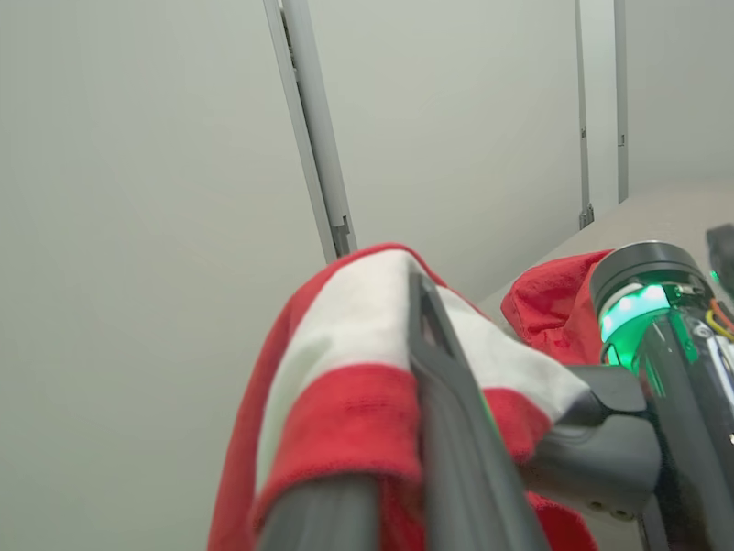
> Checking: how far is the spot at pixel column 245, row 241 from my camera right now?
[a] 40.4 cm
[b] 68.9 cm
b
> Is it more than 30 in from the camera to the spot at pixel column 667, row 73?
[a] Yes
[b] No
a
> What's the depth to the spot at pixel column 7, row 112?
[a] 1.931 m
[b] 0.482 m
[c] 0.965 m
b
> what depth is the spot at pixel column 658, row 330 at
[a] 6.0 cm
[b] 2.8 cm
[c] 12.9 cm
c
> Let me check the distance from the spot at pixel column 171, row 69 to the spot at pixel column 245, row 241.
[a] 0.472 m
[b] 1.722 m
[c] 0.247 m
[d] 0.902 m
c
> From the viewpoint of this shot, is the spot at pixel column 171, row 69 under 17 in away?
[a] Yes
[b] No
b
